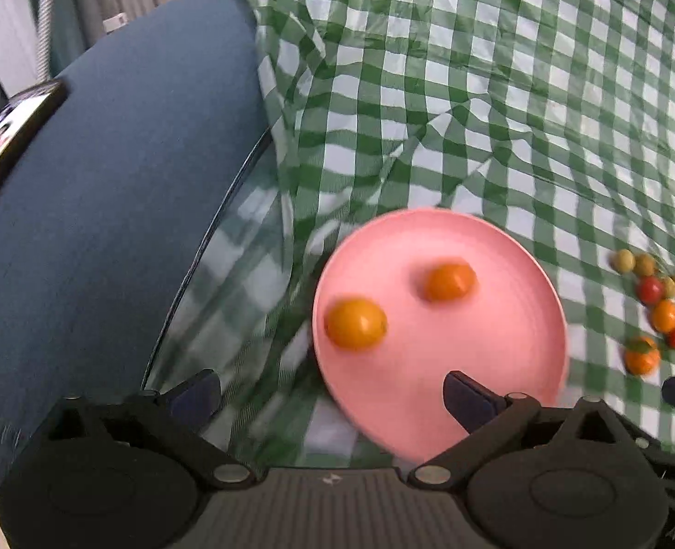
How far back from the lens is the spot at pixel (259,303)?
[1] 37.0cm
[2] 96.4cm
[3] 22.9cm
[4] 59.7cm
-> 3
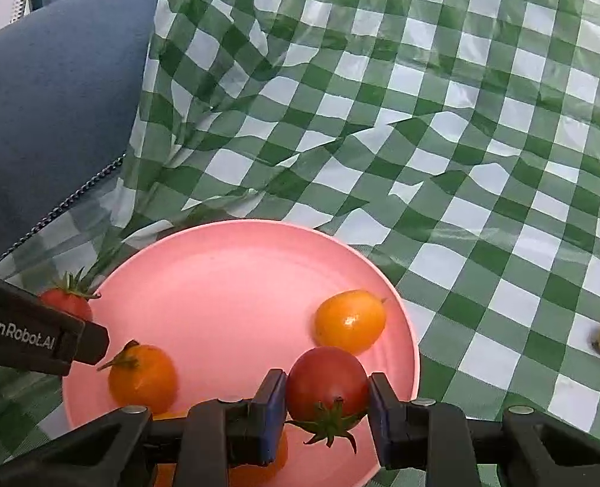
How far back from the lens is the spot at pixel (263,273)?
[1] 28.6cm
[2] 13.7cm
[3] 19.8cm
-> 1
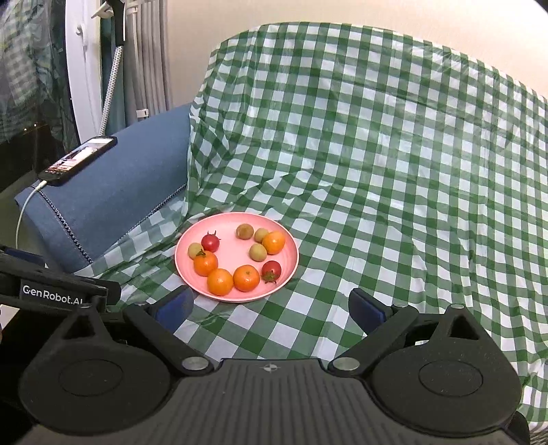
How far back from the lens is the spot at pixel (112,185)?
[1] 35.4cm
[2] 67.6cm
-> 1
